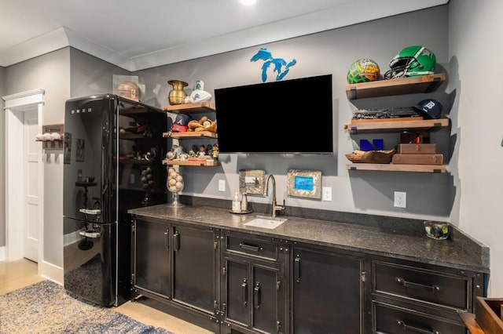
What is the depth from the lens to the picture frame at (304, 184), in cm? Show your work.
Opposite edges: (287, 184), (321, 184)
True span across the line of sight ≈ 31.1 cm
Span in the image = 321 − 287 = 34 px
Focal length ≈ 260 px
Depth = focal length × true span / span in the image = 260 × 31.1 / 34 = 237.8 cm
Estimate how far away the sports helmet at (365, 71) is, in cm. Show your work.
Opposite edges: (347, 72), (380, 72)
True span across the line of sight ≈ 23.7 cm
Span in the image = 380 − 347 = 33 px
Depth = focal length × true span / span in the image = 260 × 23.7 / 33 = 186.7 cm
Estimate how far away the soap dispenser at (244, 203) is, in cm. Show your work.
Opposite edges: (244, 193), (244, 211)
True span across the line of sight ≈ 18.0 cm
Span in the image = 211 − 193 = 18 px
Depth = focal length × true span / span in the image = 260 × 18.0 / 18 = 260.0 cm
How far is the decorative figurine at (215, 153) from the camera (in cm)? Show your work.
Opposite edges: (216, 144), (215, 161)
True span across the line of sight ≈ 17.8 cm
Span in the image = √((216 − 215)² + (161 − 144)²) = 17 px
Depth = focal length × true span / span in the image = 260 × 17.8 / 17 = 272.2 cm
